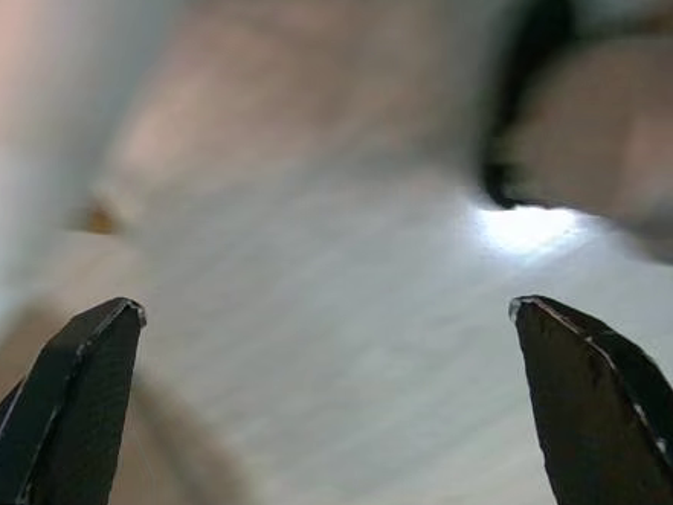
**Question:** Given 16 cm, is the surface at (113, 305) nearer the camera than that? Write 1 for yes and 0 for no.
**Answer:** 1

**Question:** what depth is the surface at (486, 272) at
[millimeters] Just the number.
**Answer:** 624

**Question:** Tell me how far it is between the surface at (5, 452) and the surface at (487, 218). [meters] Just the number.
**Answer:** 0.565

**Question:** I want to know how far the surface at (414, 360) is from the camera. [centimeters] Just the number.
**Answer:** 69.9

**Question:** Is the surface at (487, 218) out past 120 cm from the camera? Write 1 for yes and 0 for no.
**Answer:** 0

